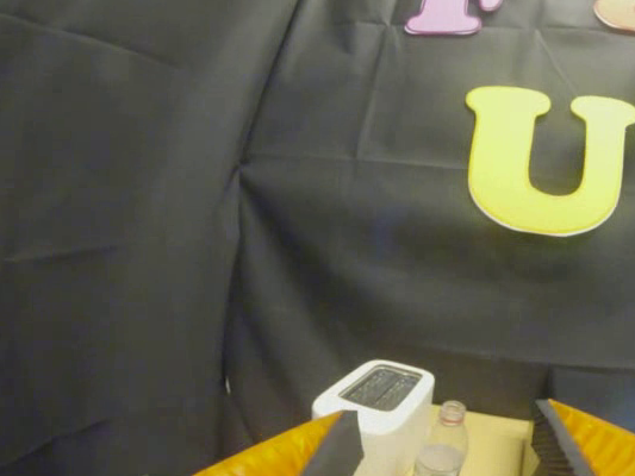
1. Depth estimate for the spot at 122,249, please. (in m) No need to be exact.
From the viewpoint of this photo, the spot at 122,249 is 0.64 m away.
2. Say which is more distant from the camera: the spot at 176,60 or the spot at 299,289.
From the camera's viewpoint, the farther of the spot at 176,60 and the spot at 299,289 is the spot at 299,289.
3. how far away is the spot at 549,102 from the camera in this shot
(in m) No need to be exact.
From where the picture was taken, the spot at 549,102 is about 0.63 m away.
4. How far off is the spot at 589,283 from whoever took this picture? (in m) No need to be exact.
Looking through the camera, the spot at 589,283 is about 0.58 m away.
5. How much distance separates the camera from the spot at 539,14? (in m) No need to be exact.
The range from the camera to the spot at 539,14 is 0.63 m.
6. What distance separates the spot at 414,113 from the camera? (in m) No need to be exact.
Relative to the camera, the spot at 414,113 sits at a depth of 0.77 m.
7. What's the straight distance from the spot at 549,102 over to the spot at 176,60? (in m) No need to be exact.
Measured in 3D, the distance from the spot at 549,102 to the spot at 176,60 is 0.77 m.
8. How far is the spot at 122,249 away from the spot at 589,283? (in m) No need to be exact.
The real-world distance between the spot at 122,249 and the spot at 589,283 is approximately 0.88 m.
